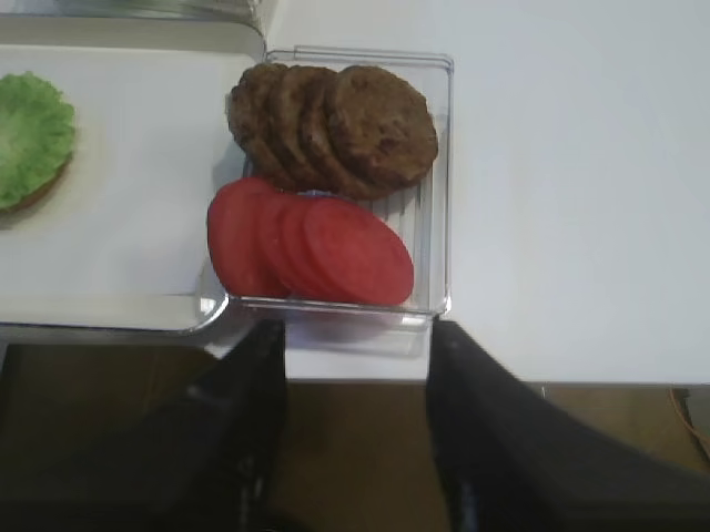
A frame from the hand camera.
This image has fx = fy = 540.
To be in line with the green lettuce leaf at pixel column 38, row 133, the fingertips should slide 9 inches to the left.
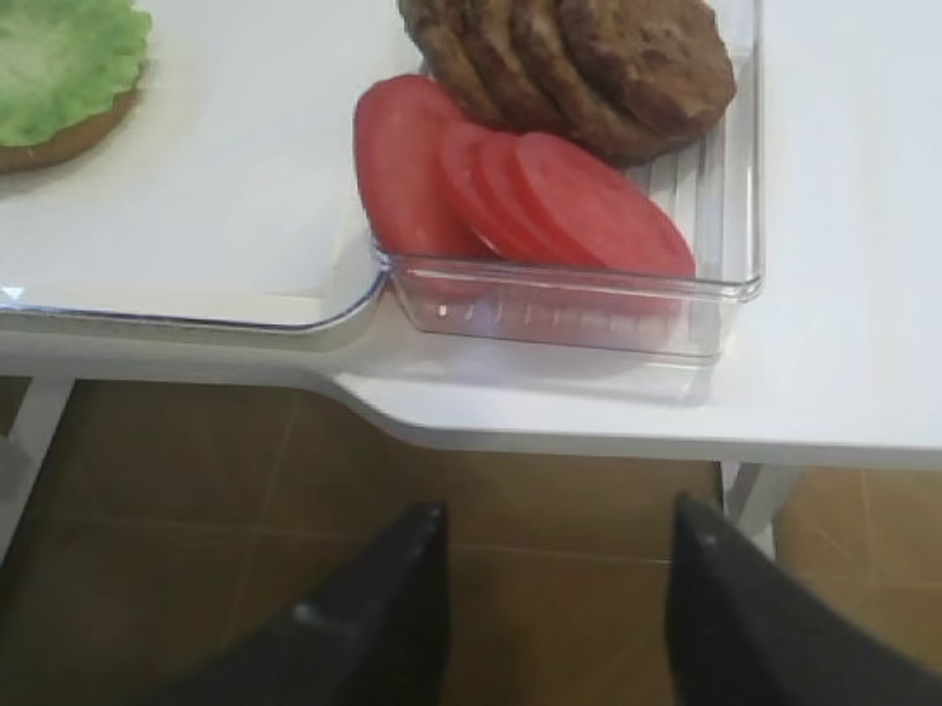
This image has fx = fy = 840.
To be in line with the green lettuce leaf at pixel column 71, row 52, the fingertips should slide 8 inches to the left.
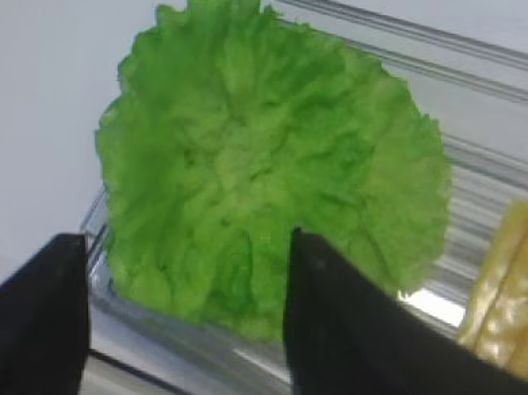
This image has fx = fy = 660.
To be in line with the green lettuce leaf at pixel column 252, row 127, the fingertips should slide 1 inch to the right.
